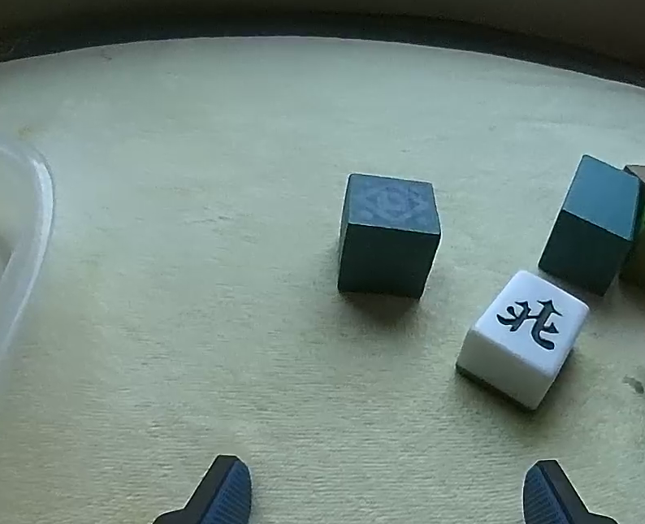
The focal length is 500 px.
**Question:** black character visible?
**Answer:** Yes

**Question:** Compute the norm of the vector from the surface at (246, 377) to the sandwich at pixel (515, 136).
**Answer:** I can't tell, because I don't see any sandwich.

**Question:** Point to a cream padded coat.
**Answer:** There isn't a cream padded coat in this view.

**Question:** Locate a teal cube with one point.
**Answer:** (390, 236)

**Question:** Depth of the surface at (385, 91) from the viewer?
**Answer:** About 12.0 inches

